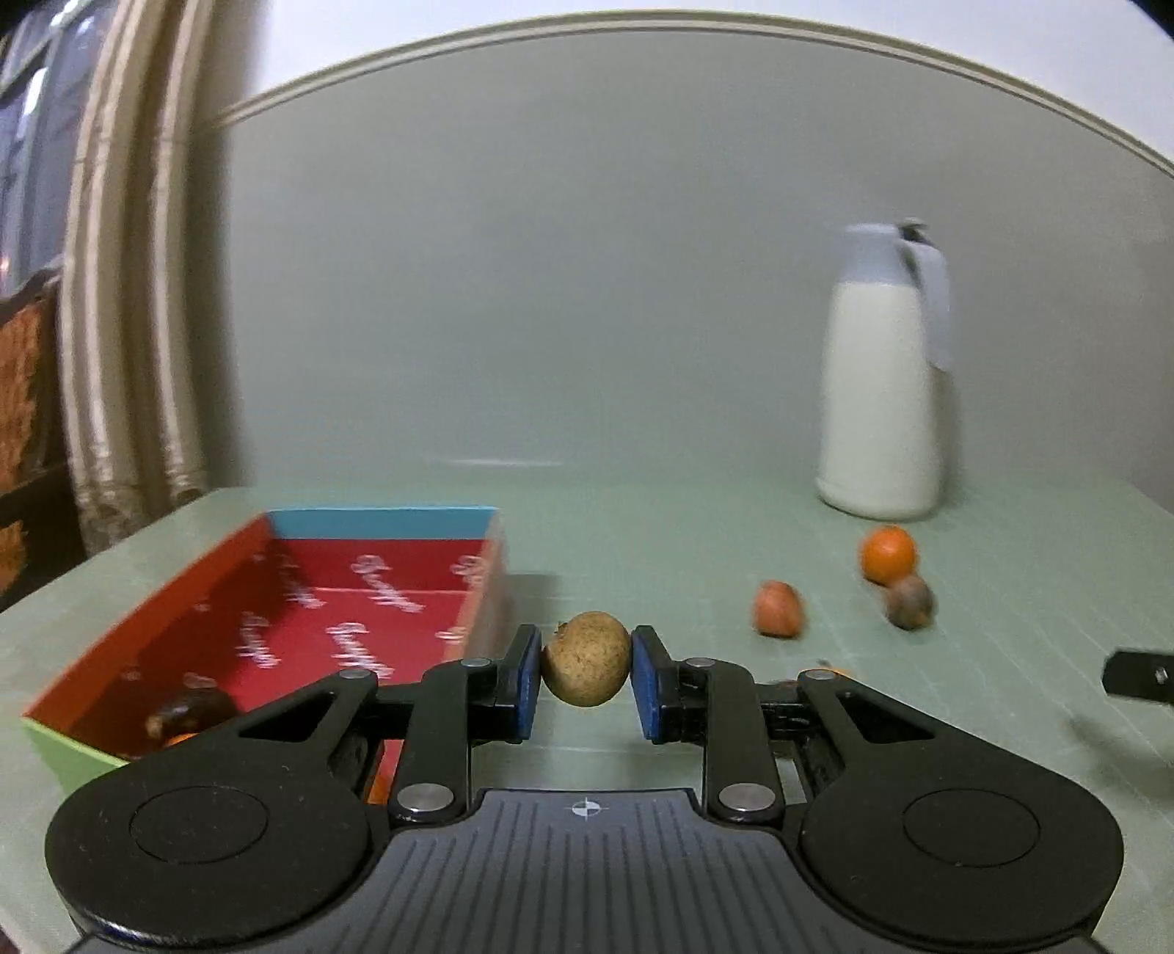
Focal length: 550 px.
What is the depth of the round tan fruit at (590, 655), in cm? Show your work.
True span ≈ 2.5 cm
Edge pixels: (560, 699), (616, 619)
Span in pixels = sqrt((616 - 560)^2 + (699 - 619)^2) = 98 px
Depth = focal length * true span / span in pixels = 550 * 2.5 / 98 = 14.0 cm
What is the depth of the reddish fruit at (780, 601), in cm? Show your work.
True span ≈ 3.0 cm
Edge pixels: (775, 637), (784, 582)
Span in pixels = sqrt((784 - 775)^2 + (637 - 582)^2) = 56 px
Depth = focal length * true span / span in pixels = 550 * 3.0 / 56 = 29.5 cm
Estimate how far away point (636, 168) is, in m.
0.496
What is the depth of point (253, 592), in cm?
29.8
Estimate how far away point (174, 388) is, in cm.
55.3
